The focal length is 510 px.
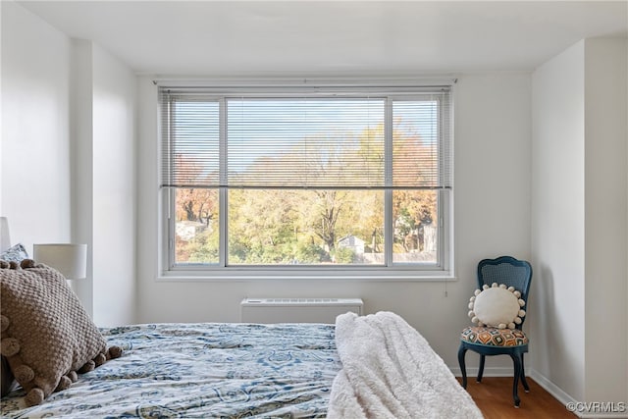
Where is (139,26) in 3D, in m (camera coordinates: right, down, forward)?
(-1.06, -1.12, 3.12)

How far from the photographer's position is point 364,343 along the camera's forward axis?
208 centimetres

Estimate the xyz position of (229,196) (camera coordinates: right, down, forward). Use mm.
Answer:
(-735, -110, 4426)

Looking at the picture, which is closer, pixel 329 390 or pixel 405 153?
pixel 329 390

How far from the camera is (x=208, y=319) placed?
168 inches

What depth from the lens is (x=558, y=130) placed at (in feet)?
12.3

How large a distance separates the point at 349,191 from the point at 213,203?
1.19 meters

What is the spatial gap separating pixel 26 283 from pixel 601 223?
3.36 metres

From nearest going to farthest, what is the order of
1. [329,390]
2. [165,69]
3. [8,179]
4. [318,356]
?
[329,390] < [318,356] < [8,179] < [165,69]

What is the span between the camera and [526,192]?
424 centimetres

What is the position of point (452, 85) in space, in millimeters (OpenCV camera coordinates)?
(1160, -1033, 4273)

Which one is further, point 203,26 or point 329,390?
point 203,26

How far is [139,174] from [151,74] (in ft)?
2.74

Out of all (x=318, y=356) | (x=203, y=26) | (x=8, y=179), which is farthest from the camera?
(x=203, y=26)

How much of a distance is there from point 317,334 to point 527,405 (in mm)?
1947

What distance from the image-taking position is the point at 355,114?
439 cm

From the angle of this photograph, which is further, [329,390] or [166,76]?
[166,76]

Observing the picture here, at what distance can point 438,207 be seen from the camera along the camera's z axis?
4395mm

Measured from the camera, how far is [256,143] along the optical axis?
440cm

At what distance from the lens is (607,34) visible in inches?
131

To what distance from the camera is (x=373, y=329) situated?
2264 mm

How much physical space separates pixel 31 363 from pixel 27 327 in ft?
0.41

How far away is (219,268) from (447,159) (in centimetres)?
217
